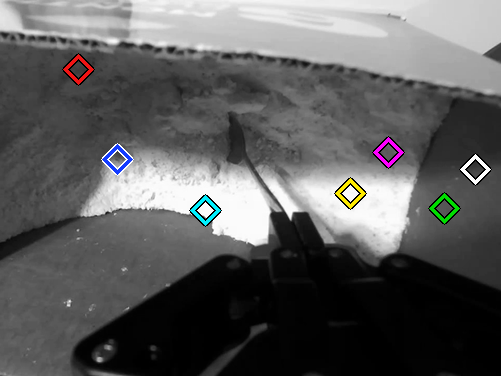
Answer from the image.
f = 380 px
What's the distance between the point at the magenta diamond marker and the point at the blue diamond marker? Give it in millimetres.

199

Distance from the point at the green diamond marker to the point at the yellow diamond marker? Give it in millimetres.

69

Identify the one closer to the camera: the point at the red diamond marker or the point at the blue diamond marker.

point at the red diamond marker

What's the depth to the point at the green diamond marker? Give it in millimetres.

195

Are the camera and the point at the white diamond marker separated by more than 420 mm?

no

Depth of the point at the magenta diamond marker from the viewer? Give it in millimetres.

234

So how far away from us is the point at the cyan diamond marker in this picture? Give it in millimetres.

307

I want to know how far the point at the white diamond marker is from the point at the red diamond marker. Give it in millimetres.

244

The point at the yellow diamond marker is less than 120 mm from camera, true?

no

